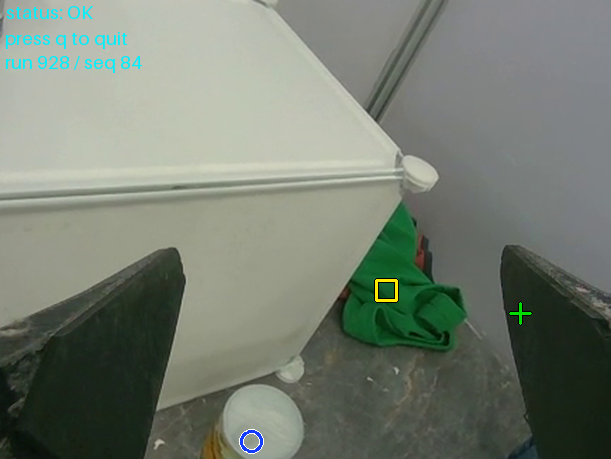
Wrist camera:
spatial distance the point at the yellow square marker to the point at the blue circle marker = 31 cm.
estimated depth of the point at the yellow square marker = 74 cm.
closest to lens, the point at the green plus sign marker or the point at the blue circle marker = The point at the green plus sign marker.
